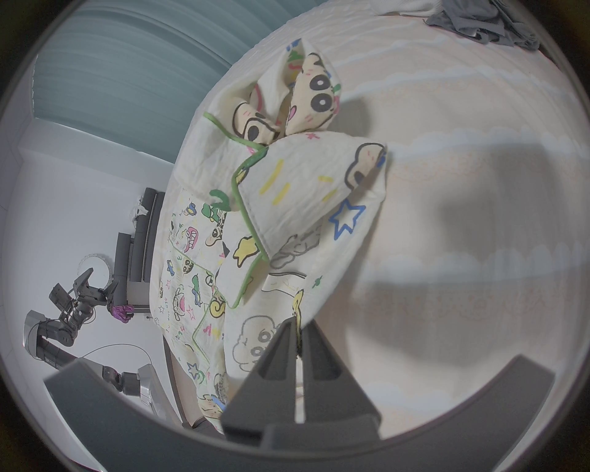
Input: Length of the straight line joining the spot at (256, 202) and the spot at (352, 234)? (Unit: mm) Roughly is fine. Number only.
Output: 53
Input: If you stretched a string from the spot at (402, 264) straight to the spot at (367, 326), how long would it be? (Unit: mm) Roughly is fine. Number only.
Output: 41
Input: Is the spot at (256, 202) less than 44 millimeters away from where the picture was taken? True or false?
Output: false
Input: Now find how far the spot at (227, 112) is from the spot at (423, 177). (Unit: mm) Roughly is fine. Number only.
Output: 118
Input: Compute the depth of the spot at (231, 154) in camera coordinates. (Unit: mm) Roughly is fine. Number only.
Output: 75
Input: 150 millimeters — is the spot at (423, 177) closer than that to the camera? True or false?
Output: true
